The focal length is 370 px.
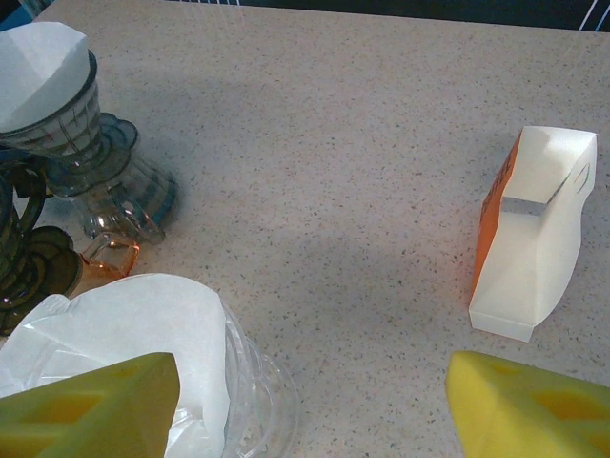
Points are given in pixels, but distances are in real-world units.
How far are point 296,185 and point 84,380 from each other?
35.0cm

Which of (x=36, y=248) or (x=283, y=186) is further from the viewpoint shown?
(x=283, y=186)

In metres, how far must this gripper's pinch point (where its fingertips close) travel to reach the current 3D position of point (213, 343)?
0.080

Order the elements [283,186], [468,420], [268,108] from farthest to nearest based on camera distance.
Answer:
[268,108]
[283,186]
[468,420]

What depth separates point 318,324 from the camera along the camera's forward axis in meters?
0.334

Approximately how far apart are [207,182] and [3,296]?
0.221 m

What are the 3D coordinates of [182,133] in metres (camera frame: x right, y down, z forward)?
(-0.158, -0.127, 0.475)

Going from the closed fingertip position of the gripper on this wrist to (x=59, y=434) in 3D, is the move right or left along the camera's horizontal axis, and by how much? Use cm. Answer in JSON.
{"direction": "left", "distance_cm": 4.0}

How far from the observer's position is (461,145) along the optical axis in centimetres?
41.6

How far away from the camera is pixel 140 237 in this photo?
0.381m

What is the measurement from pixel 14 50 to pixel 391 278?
1.134ft

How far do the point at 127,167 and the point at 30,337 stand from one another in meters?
0.219

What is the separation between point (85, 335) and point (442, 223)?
31.6 centimetres

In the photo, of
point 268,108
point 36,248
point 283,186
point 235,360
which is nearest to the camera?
point 235,360

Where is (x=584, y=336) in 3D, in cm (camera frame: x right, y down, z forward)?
(23.0, 8.5, 30.5)

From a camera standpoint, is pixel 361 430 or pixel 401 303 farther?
pixel 401 303

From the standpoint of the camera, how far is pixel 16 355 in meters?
0.156

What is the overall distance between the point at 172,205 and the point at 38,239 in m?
0.138

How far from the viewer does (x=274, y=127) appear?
1.516 ft

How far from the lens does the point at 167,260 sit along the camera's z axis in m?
0.385

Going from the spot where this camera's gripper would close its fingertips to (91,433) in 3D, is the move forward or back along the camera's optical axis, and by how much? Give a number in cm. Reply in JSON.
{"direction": "back", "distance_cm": 3.4}

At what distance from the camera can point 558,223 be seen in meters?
0.308

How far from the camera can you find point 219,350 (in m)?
0.152

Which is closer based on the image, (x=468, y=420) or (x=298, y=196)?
(x=468, y=420)

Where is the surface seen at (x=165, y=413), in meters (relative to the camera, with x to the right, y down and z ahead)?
(-0.033, 0.042, 0.087)

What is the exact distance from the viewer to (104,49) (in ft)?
1.934

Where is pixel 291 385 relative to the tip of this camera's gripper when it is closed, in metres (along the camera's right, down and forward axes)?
(-0.014, 0.093, 0.219)
